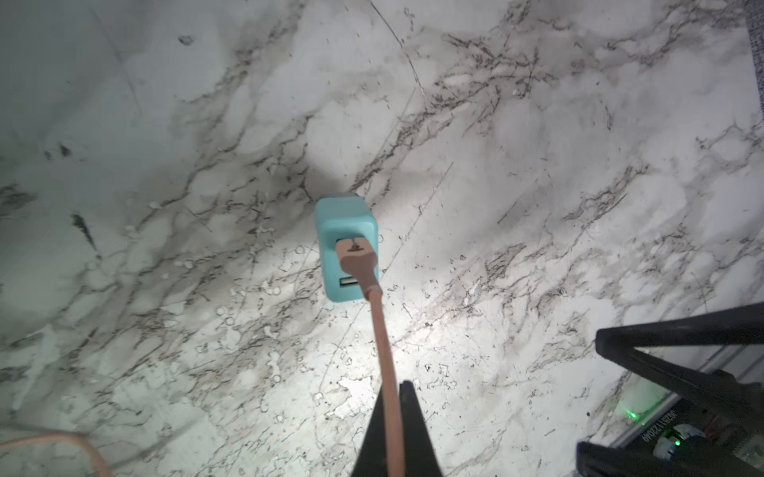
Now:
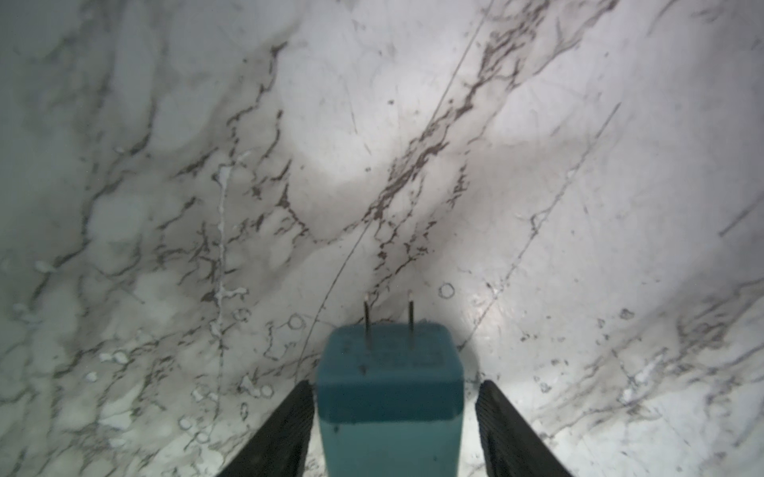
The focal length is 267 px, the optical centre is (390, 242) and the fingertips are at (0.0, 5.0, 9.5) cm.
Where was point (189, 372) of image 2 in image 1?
[231, 276]
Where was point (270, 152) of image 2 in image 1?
[298, 161]
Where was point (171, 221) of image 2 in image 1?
[239, 188]
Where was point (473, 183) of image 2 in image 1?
[393, 187]
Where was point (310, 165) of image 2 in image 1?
[318, 169]
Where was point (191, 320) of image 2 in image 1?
[239, 244]
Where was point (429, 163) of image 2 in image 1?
[374, 176]
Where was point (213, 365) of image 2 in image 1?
[246, 272]
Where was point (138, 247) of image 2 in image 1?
[216, 200]
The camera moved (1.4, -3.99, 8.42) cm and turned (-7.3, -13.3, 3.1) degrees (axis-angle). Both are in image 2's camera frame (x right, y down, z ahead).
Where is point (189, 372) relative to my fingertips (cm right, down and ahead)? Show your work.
Same point in image 1: (231, 276)
Lens distortion: small
Without the rotation = (231, 276) rotated by (7.3, 13.3, -3.1) degrees = (308, 246)
Disparity in y = 246 - 372 = -126 px
Pixels from centre = 246 - 242 = 4 px
Depth = (focal length * move down - pixels from centre * move ahead) / disparity = (267 * (-3.99) - 4 * 8.42) / (-126) = (-1065.33 - 33.68) / (-126) = -1099.01 / (-126) = 8.7 cm
Right of the camera ≈ -6.6 cm
Down from the camera ≈ 4.0 cm
From the fingertips = (right, down, depth) - fingertips = (-6.6, 4.0, 8.7) - (0.0, 5.0, 9.5) = (-6.6, -1.0, -0.8) cm
Between the fingers? no
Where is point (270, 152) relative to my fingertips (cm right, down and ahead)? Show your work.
Same point in image 1: (298, 161)
Lens distortion: small
Without the rotation = (298, 161) rotated by (7.3, 13.3, -3.1) degrees = (356, 131)
Disparity in x = 356 - 270 = 86 px
Pixels from centre = 356 - 390 = -34 px
Depth = (focal length * move right - pixels from centre * move ahead) / disparity = (267 * 1.4 - (-34) * 8.42) / 86 = (373.8 - (-286.28)) / 86 = 660.08 / 86 = 7.7 cm
Right of the camera ≈ -3.5 cm
Down from the camera ≈ -2.4 cm
From the fingertips = (right, down, depth) - fingertips = (-3.5, -2.4, 7.7) - (0.0, 5.0, 9.5) = (-3.5, -7.4, -1.8) cm
Between the fingers? no
